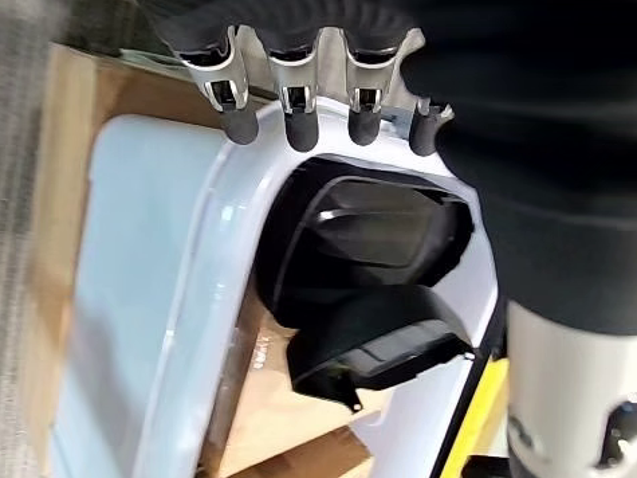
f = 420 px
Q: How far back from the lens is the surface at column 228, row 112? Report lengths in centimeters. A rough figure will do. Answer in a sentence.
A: In this image, the depth of the surface at column 228, row 112 is roughly 15 centimeters.
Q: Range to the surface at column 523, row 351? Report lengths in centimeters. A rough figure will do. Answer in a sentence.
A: The scene depth at the surface at column 523, row 351 is 7 centimeters.
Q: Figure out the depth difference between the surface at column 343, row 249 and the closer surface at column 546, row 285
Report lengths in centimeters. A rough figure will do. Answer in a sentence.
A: The surface at column 343, row 249 is farther from the camera than the surface at column 546, row 285 by 28 centimeters.
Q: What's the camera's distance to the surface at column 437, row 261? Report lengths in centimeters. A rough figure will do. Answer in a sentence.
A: Looking through the camera, the surface at column 437, row 261 is about 44 centimeters away.
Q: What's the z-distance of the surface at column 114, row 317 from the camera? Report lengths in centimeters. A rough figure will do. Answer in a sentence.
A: In camera coordinates, the surface at column 114, row 317 has a depth of 34 centimeters.
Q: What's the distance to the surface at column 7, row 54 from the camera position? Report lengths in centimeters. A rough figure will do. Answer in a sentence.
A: Relative to the camera, the surface at column 7, row 54 sits at a depth of 45 centimeters.
